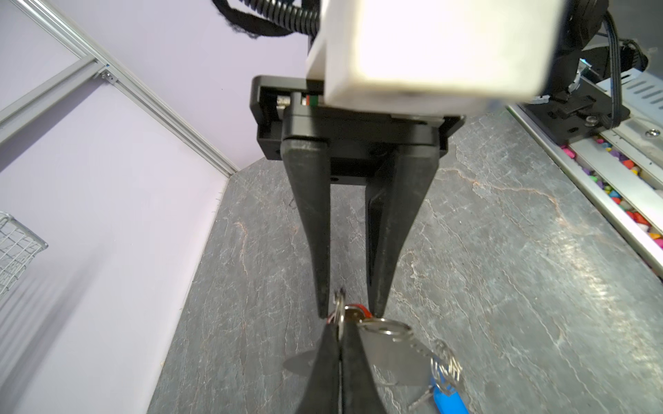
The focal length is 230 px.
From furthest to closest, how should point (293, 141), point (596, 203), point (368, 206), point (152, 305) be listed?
point (152, 305) > point (596, 203) > point (368, 206) > point (293, 141)

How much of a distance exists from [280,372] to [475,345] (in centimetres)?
24.9

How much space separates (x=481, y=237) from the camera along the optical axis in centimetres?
28.3

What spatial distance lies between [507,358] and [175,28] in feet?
2.609

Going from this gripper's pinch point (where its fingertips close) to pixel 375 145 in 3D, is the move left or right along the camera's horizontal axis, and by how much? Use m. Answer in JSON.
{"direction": "right", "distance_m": 0.019}

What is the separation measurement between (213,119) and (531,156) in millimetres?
748

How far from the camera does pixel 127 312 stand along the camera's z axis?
464 mm

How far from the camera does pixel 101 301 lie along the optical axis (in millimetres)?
439

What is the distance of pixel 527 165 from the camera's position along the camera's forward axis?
30.2cm

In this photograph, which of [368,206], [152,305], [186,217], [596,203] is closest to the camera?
[368,206]

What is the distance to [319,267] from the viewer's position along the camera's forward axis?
0.363 ft

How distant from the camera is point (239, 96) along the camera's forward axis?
2.100 feet

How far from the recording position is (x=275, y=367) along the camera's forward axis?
13.01 inches

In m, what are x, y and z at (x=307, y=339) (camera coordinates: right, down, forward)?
(-0.040, 0.178, 0.328)

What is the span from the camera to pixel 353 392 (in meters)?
0.062

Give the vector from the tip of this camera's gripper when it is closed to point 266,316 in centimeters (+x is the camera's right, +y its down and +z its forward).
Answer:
(-11.3, 12.4, 29.2)

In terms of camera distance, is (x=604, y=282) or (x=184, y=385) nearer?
(x=604, y=282)

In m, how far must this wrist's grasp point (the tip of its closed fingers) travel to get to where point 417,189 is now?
0.070

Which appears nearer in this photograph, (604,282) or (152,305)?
(604,282)

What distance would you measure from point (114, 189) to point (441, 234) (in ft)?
2.191

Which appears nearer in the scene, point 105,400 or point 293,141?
point 293,141

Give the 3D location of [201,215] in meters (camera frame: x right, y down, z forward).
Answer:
(-0.391, 0.030, 0.680)

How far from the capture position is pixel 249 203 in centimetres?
61.3

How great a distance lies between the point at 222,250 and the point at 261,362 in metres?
0.289

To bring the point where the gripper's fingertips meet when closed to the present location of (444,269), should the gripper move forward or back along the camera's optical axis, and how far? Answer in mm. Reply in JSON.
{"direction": "forward", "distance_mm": 191}

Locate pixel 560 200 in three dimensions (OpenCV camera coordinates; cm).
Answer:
(25.3, -0.4, 26.3)

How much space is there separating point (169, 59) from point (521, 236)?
0.786 metres
